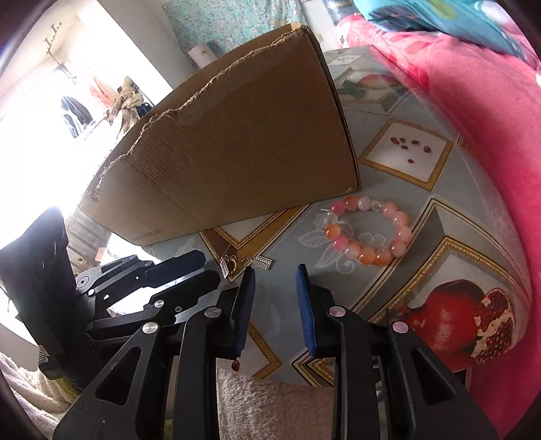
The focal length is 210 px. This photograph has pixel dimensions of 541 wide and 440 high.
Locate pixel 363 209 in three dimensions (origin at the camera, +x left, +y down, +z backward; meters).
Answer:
(-0.057, -0.009, -0.126)

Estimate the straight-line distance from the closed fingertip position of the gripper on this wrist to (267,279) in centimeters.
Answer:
1.2

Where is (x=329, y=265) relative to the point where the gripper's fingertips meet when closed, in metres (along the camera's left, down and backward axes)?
(-0.032, -0.010, 0.006)

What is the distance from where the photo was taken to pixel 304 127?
100 mm

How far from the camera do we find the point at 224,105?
0.291 feet

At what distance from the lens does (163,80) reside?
49.63 inches

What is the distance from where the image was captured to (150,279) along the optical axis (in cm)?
14.1

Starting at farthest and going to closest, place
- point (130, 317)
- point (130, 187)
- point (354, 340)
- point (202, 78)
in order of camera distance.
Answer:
point (202, 78), point (130, 187), point (130, 317), point (354, 340)

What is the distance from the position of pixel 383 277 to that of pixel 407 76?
12.11 inches

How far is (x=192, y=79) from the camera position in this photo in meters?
0.245

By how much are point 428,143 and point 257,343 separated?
0.196 m

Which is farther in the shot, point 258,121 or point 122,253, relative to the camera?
point 122,253

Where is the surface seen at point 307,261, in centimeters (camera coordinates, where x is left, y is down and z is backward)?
(-2.0, 2.5, -13.2)

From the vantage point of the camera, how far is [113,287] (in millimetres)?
126

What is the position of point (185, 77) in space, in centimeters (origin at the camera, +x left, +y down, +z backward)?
(86.4, -137.5, -147.8)

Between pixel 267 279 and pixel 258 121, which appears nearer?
pixel 258 121

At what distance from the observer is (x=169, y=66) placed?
128.6 centimetres

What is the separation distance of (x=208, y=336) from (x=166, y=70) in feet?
6.736

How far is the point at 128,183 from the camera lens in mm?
136

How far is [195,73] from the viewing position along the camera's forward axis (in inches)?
9.37

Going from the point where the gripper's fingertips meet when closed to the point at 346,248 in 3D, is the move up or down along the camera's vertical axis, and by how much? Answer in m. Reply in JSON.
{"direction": "up", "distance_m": 0.021}

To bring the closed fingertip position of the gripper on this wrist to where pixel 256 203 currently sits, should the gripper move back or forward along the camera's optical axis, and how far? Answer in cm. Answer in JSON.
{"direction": "forward", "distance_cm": 2.8}

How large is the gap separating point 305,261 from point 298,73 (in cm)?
10.8

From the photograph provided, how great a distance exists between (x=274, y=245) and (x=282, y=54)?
121 mm

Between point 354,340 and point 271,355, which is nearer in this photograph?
point 354,340

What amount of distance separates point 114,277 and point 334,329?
17.3 cm

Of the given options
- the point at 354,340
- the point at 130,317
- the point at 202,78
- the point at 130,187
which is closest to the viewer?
the point at 354,340
